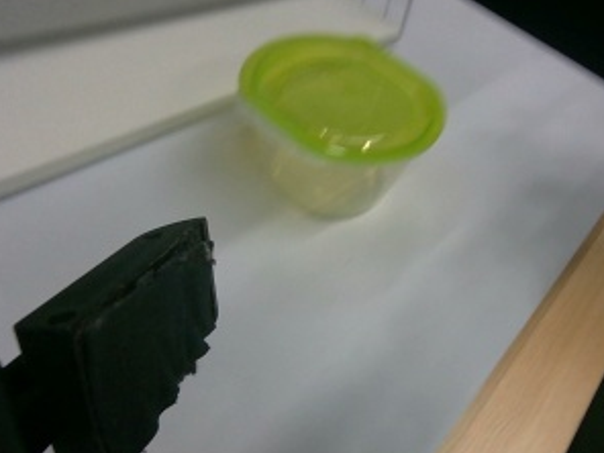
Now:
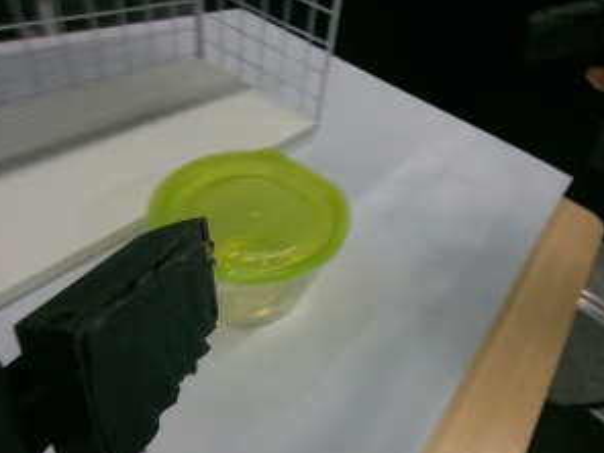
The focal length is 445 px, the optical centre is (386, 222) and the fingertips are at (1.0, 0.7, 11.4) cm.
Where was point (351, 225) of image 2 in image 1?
[445, 125]
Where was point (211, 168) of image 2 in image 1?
[302, 49]
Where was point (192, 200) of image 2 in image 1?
[282, 82]
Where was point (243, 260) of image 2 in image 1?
[332, 140]
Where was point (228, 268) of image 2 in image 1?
[317, 145]
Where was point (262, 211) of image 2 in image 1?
[353, 96]
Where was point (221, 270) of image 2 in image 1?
[310, 145]
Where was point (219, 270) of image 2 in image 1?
[308, 145]
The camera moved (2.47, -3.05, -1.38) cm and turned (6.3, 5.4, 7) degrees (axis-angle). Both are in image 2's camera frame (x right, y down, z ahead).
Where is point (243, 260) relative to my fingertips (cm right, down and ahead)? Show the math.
In image 1: (332, 140)
Lens distortion: small
Without the rotation = (332, 140) rotated by (-6.3, -5.4, -7) degrees = (283, 198)
Shift in y = 198 − 260 = -62 px
Pixels from centre = 198 − 222 = -24 px
Depth = (focal length × move down − pixels from centre × move ahead) / shift = (445 × (-3.05) − (-24) × (-1.38)) / (-62) = (-1357.25 − 33.12) / (-62) = -1390.37 / (-62) = 22.4 cm
Right of the camera = (x − centre x) × depth / focal length = (243 − 386) × 22.4 / 445 = -7.2 cm
Down from the camera = (y − centre y) × depth / focal length = (260 − 222) × 22.4 / 445 = 1.9 cm
From the fingertips = (right, down, depth) − fingertips = (-7.2, 1.9, 22.4) − (1.0, 0.7, 11.4) = (-8.2, 1.2, 11.0) cm
Between the fingers? no
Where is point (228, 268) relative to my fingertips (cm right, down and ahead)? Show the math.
In image 1: (317, 145)
Lens distortion: small
Without the rotation = (317, 145) rotated by (-6.3, -5.4, -7) degrees = (268, 205)
Shift in y = 205 − 268 = -63 px
Pixels from centre = 205 − 222 = -17 px
Depth = (focal length × move down − pixels from centre × move ahead) / shift = (445 × (-3.05) − (-17) × (-1.38)) / (-63) = (-1357.25 − 23.46) / (-63) = -1380.71 / (-63) = 21.9 cm
Right of the camera = (x − centre x) × depth / focal length = (228 − 386) × 21.9 / 445 = -7.8 cm
Down from the camera = (y − centre y) × depth / focal length = (268 − 222) × 21.9 / 445 = 2.3 cm
From the fingertips = (right, down, depth) − fingertips = (-7.8, 2.3, 21.9) − (1.0, 0.7, 11.4) = (-8.8, 1.6, 10.5) cm
Between the fingers? no
